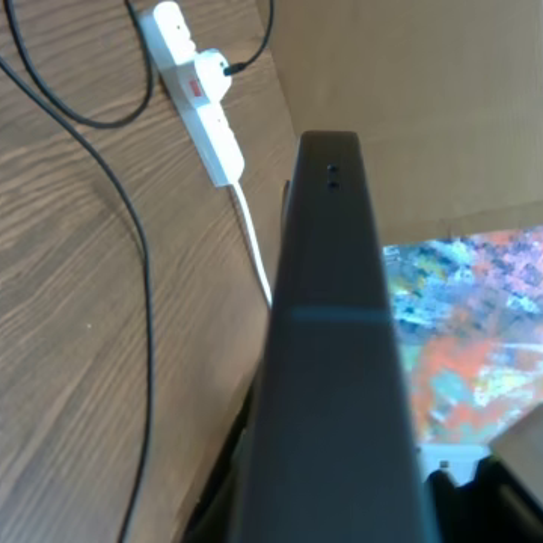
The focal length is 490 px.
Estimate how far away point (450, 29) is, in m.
0.758
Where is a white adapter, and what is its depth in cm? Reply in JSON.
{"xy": [192, 70], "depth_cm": 50.4}
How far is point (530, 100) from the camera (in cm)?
77.8
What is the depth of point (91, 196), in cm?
41.1
